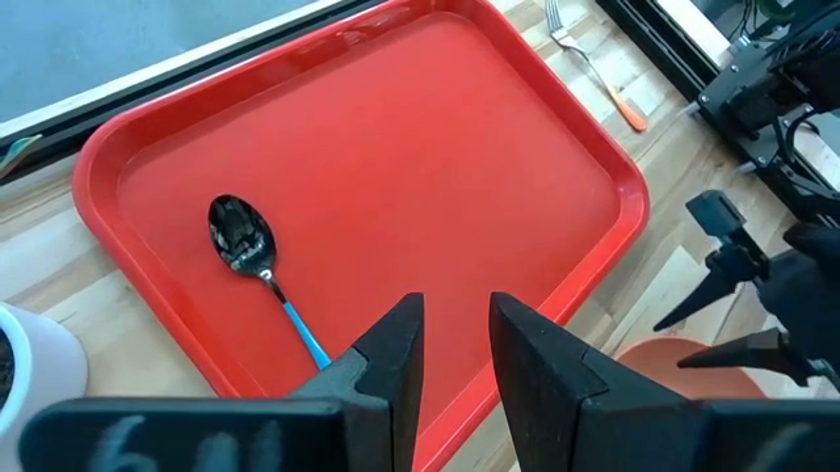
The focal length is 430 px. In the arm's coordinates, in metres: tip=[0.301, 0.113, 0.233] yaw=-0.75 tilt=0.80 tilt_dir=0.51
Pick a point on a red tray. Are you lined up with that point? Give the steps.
Red tray: at (433, 175)
Going straight down, the gripper lands at: (341, 384)
Offset right in the picture ≈ 0.073 m
Offset up in the picture ≈ 0.194 m
Picture right, in the arm's axes = (cos(yaw), sin(yaw)) = (cos(-0.75), sin(-0.75)) = (0.732, -0.682)
Picture up, in the arm's axes = (-sin(yaw), cos(yaw)) = (0.682, 0.732)
Move = offset right × picture right + offset up × picture up = 0.073 × (0.732, -0.682) + 0.194 × (0.682, 0.732) = (0.186, 0.092) m
New position = tip + move = (0.301, 0.113) + (0.186, 0.092) = (0.487, 0.205) m
Distance to move = √(0.186² + 0.092²) = 0.208 m
Lined up (within 0.02 m)? 0.208 ≥ 0.02, so no
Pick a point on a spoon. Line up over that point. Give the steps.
Spoon: at (240, 231)
Going straight down, the gripper lands at: (341, 384)
Offset right in the picture ≈ -0.085 m
Offset up in the picture ≈ 0.104 m
Picture right, in the arm's axes = (cos(yaw), sin(yaw)) = (cos(-0.75), sin(-0.75)) = (0.732, -0.682)
Picture up, in the arm's axes = (-sin(yaw), cos(yaw)) = (0.682, 0.732)
Move = offset right × picture right + offset up × picture up = -0.085 × (0.732, -0.682) + 0.104 × (0.682, 0.732) = (0.009, 0.134) m
New position = tip + move = (0.301, 0.113) + (0.009, 0.134) = (0.310, 0.247) m
Distance to move = √(0.009² + 0.134²) = 0.134 m
Already lined up (within 0.02 m)? 0.134 ≥ 0.02, so no
